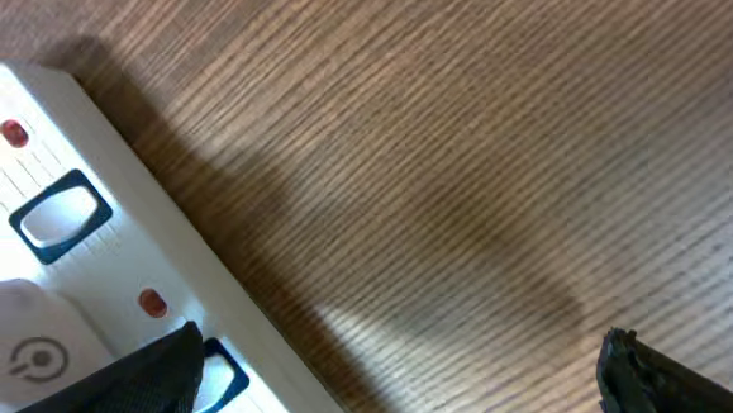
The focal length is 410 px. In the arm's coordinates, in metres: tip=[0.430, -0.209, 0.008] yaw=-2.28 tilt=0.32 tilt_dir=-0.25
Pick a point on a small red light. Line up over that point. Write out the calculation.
Small red light: at (20, 141)
Where the gripper would land: (410, 317)
Offset right in the picture ≈ -0.096 m
Offset up in the picture ≈ 0.047 m
Picture right, in the arm's axes = (cos(yaw), sin(yaw)) = (cos(-2.28), sin(-2.28)) = (-0.651, -0.759)
Picture up, in the arm's axes = (-sin(yaw), cos(yaw)) = (0.759, -0.651)
Move = offset right · picture right + offset up · picture up = -0.096 · (-0.651, -0.759) + 0.047 · (0.759, -0.651) = (0.098, 0.042) m
Goal = tip + move = (0.430, -0.209) + (0.098, 0.042) = (0.528, -0.167) m
Length of the move = √(0.098² + 0.042²) = 0.107 m
Lined up before moving (within 0.02 m)? 0.107 ≥ 0.02, so no
